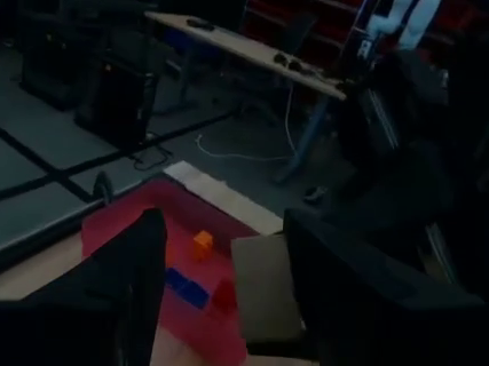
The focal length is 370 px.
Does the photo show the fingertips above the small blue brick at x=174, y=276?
yes
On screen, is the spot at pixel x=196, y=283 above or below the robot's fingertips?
below
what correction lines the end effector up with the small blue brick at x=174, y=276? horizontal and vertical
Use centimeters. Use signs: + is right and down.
[-3.7, 25.1]
